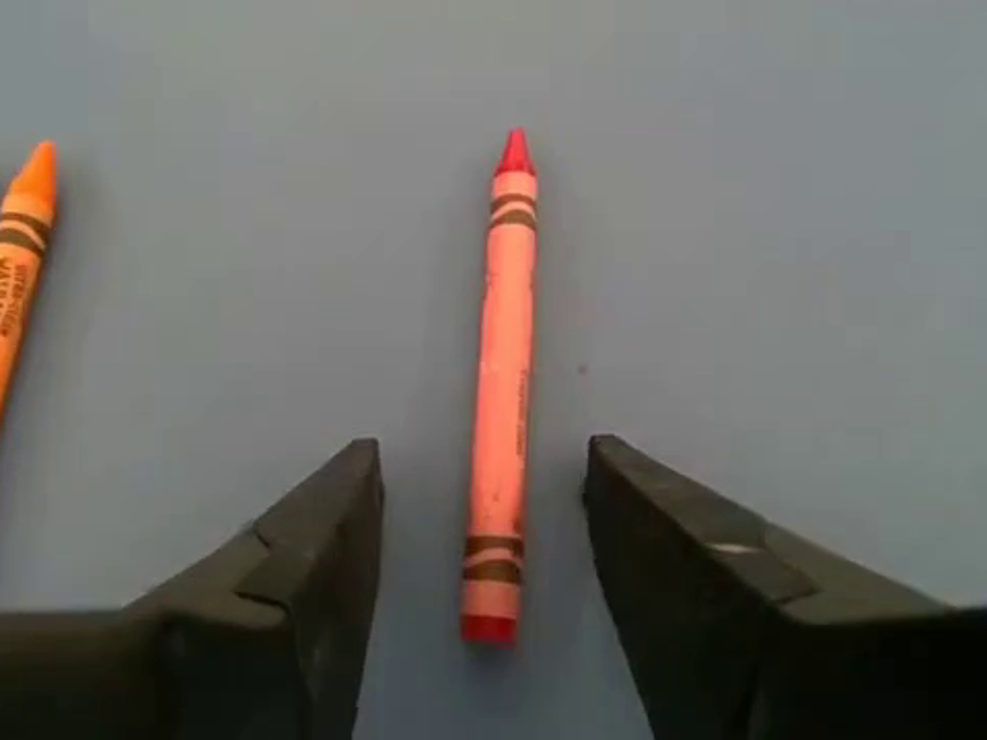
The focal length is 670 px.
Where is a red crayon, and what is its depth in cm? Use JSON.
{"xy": [492, 553], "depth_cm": 9.3}
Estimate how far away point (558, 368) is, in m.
0.108
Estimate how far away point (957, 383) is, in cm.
10.6
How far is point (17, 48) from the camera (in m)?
0.131
